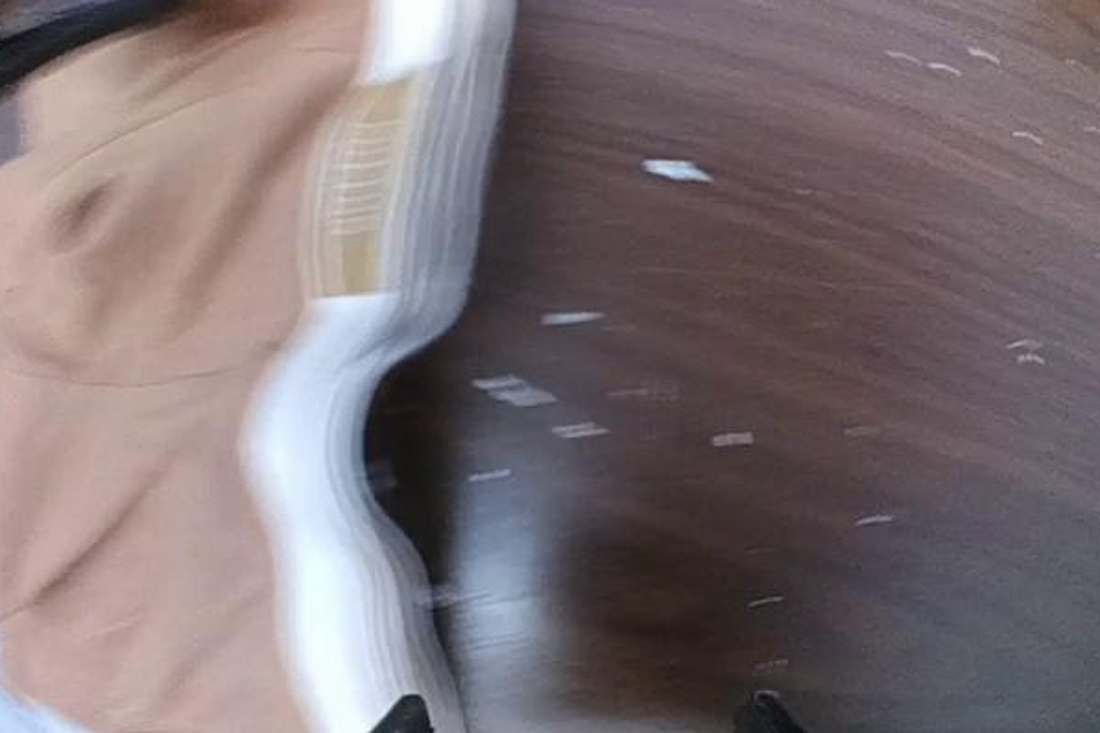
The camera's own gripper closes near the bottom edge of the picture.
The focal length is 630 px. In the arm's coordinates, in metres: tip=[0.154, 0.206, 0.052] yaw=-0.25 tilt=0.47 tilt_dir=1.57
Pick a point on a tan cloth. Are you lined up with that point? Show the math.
Tan cloth: at (137, 274)
Going straight down, the gripper lands at: (610, 633)
Offset right in the image ~ -0.145 m
Offset up in the image ~ 0.098 m
Image right, in the arm's axes = (cos(yaw), sin(yaw)) = (cos(-0.25), sin(-0.25)) = (0.969, -0.247)
Image up, in the arm's axes = (-sin(yaw), cos(yaw)) = (0.247, 0.969)
Move = offset right * image right + offset up * image up = -0.145 * (0.969, -0.247) + 0.098 * (0.247, 0.969) = (-0.116, 0.131) m
Goal = tip + move = (0.154, 0.206) + (-0.116, 0.131) = (0.038, 0.337) m
Distance to move = sqrt((-0.116)**2 + 0.131**2) = 0.175 m
Lined up (within 0.02 m)? 0.175 >= 0.02, so no
